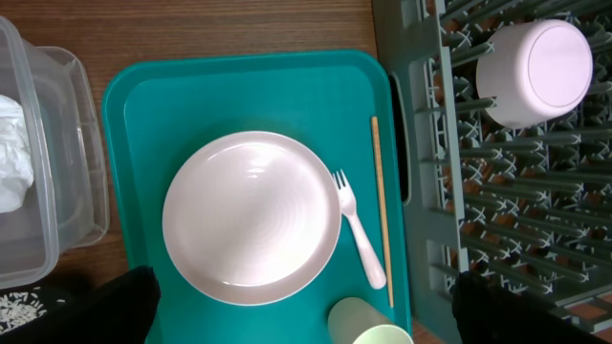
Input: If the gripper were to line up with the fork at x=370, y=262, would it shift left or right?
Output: right
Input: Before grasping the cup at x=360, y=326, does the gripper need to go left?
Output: nope
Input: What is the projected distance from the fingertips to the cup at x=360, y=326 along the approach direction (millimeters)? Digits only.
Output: 138
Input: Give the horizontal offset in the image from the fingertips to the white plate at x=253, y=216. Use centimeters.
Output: left by 6
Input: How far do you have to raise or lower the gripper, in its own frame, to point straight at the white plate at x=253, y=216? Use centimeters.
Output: down by 12
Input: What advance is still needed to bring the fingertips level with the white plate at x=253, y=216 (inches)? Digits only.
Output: 9
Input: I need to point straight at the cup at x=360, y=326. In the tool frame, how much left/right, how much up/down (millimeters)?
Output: right by 53, then down by 200
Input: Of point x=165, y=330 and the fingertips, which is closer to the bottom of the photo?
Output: point x=165, y=330
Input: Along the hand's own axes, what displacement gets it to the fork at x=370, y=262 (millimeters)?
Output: right by 77, then down by 189, then forward by 218
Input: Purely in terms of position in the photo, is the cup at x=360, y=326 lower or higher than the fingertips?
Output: lower
